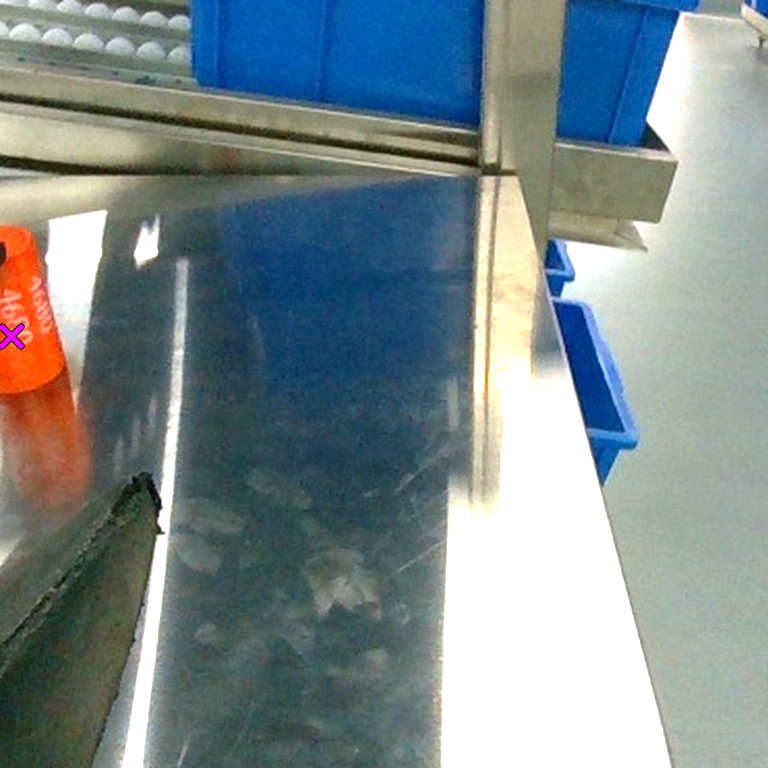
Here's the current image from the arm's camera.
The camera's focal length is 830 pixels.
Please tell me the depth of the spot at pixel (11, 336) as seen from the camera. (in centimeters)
44.3 centimetres
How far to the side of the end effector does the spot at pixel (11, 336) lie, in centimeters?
left by 22.9 centimetres
